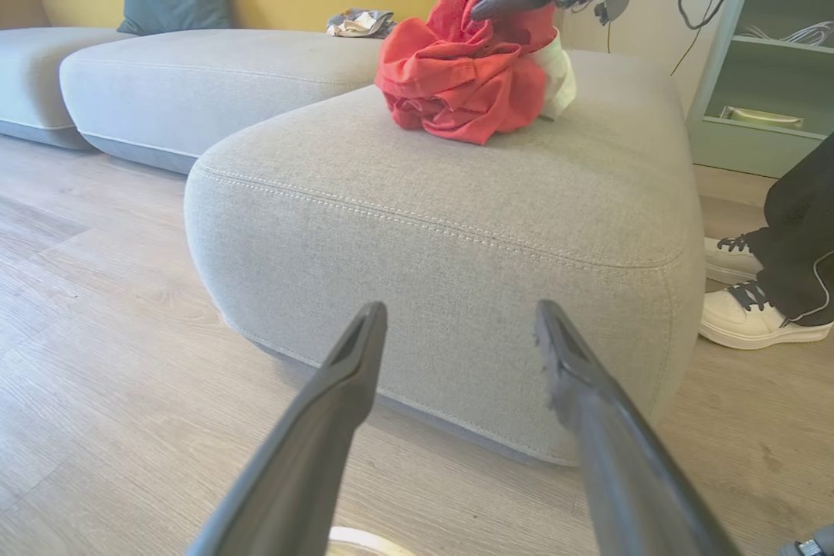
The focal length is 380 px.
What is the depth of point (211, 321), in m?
0.672
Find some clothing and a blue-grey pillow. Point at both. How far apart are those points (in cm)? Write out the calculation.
Clothing: at (462, 83), depth ≈ 34.4 cm
Blue-grey pillow: at (184, 20), depth ≈ 121.8 cm
Offset in the image plane ≈ 115.9 cm
Depth offset = 121.8 − 34.4 = 87.4 cm
Straight-line distance = √(offset in the image plane² + depth offset²) = √(115.9² + 87.4²) = 145.2 cm
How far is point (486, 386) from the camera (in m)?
0.349
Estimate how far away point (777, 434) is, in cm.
53.9
